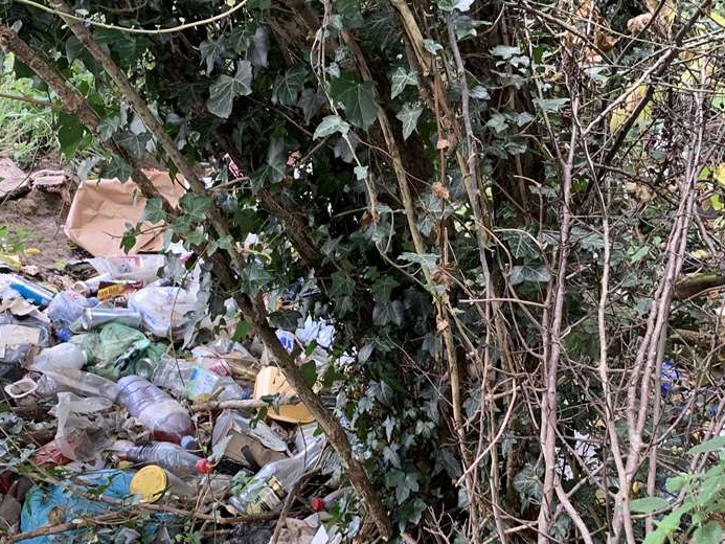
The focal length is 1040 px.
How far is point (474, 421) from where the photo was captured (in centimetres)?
243

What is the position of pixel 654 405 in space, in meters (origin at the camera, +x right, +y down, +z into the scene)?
(0.51, 0.23, 1.78)

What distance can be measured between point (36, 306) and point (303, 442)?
1700 mm

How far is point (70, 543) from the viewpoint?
319 cm

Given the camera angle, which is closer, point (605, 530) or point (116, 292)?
point (605, 530)

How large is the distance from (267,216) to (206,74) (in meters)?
0.35

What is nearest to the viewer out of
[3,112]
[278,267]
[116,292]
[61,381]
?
[278,267]

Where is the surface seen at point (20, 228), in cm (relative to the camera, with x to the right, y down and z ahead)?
(-180, -22, 562)

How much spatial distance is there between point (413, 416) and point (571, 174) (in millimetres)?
749

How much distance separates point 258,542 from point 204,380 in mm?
1003

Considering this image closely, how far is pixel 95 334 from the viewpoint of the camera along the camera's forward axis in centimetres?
439

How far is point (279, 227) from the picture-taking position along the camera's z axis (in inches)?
98.3

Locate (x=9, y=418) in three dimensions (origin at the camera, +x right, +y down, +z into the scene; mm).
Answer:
(-1235, 519, 3673)

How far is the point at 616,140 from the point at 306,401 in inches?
39.0

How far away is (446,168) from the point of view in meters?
2.26

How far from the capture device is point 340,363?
10.7ft

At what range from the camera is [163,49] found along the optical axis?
2393 mm

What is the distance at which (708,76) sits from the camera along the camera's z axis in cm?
243

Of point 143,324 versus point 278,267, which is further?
point 143,324

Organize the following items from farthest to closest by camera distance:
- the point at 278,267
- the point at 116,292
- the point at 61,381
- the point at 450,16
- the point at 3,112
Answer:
the point at 3,112, the point at 116,292, the point at 61,381, the point at 278,267, the point at 450,16

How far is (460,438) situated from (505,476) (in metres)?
0.14

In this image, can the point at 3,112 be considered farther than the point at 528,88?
Yes

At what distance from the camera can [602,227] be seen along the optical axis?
7.74 ft
